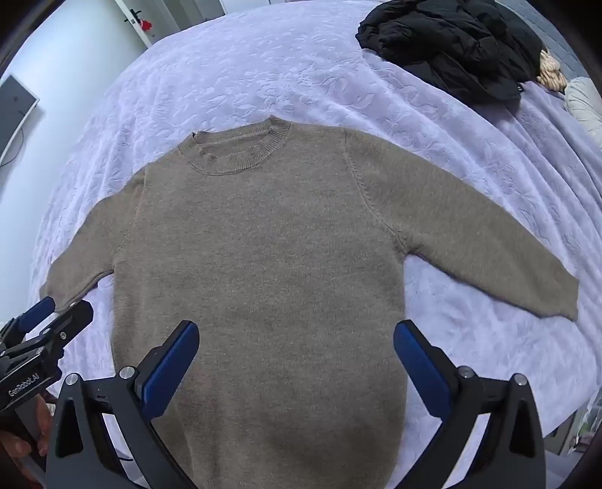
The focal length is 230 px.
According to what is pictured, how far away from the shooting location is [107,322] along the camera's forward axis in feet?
0.890

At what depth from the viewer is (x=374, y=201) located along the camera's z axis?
265 mm

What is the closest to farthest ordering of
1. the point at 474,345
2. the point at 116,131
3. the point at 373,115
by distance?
the point at 474,345
the point at 373,115
the point at 116,131

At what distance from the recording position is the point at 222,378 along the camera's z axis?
0.229 m

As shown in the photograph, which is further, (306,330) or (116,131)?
(116,131)

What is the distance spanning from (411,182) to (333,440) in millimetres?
322

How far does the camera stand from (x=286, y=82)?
1.154 ft

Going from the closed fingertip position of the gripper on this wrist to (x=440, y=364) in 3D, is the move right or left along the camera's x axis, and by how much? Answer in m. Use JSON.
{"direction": "right", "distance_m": 0.055}

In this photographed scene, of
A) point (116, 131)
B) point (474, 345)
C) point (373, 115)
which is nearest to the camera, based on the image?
point (474, 345)

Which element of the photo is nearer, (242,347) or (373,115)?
(242,347)

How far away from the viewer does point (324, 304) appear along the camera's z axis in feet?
0.786

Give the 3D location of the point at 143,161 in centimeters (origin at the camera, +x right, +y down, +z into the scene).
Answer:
(-29.3, -18.2, 35.1)

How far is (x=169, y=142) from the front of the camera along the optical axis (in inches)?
13.70

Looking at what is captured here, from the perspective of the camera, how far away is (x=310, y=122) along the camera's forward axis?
1.030 ft

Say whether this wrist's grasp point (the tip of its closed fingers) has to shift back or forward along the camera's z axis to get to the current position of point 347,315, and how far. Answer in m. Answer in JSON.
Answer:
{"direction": "forward", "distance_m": 0.102}

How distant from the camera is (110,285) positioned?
0.286 meters

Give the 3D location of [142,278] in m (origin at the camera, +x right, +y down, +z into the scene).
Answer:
(-0.216, 0.032, 0.277)

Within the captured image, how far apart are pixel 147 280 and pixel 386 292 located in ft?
1.000

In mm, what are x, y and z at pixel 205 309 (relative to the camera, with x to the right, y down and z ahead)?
(-106, 64, 256)

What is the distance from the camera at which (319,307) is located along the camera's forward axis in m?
0.240

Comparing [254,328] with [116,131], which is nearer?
[254,328]

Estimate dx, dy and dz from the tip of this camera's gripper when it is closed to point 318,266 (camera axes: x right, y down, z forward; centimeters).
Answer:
(2.4, -2.4, 12.3)

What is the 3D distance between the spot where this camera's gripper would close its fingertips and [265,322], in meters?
0.124

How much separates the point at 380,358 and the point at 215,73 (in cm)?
64.7

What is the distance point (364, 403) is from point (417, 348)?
0.164m

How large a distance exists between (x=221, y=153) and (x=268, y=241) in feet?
0.547

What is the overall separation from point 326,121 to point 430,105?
0.194m
